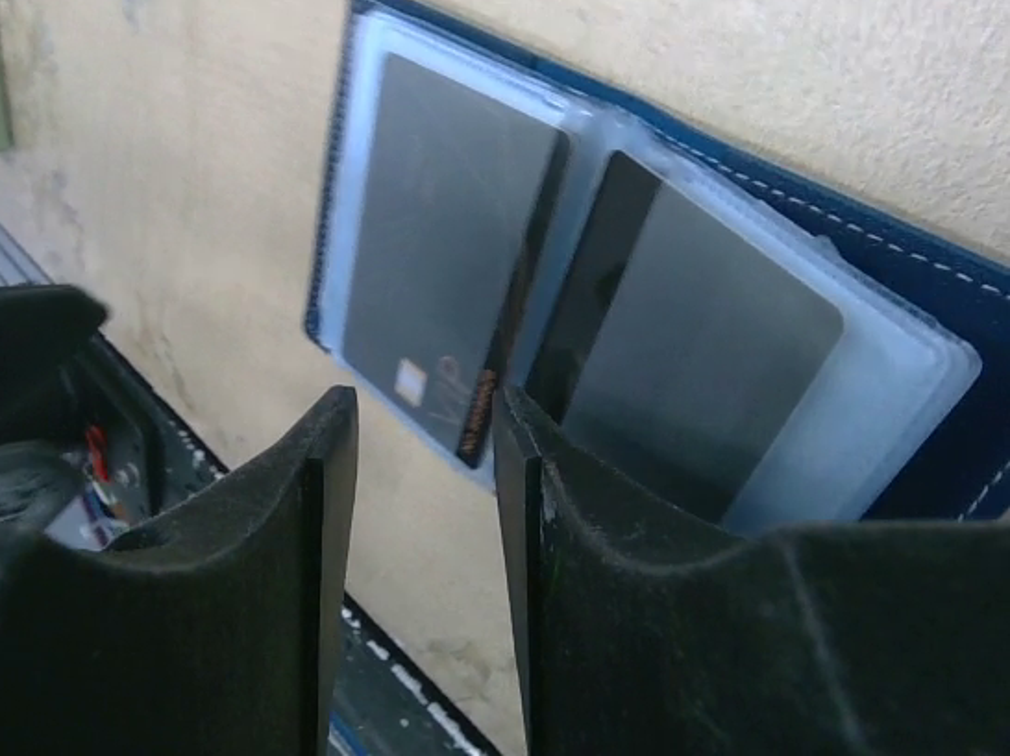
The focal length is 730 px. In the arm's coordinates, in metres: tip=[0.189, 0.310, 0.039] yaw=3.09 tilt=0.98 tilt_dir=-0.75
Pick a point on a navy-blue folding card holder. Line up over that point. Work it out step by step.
Navy-blue folding card holder: pixel (955, 479)
Spot straight below the gripper: (488, 375)
Offset right in the picture ≈ 0.086 m
Offset up in the picture ≈ 0.008 m, ignoring height (the point only appears below the landing spot because of the viewpoint)
Picture right, in the arm's axes = (cos(yaw), sin(yaw)) = (cos(3.09), sin(3.09)) = (-0.999, 0.052)
Picture up, in the arm's axes = (-sin(yaw), cos(yaw)) = (-0.052, -0.999)
Move = offset right × picture right + offset up × picture up = 0.086 × (-0.999, 0.052) + 0.008 × (-0.052, -0.999) = (-0.086, -0.004) m
New position = tip + move = (0.189, 0.310) + (-0.086, -0.004) = (0.103, 0.306) m
Distance to move = √((-0.086)² + (-0.004)²) = 0.086 m
Lined up to begin with (within 0.02 m)? 0.086 ≥ 0.02, so no
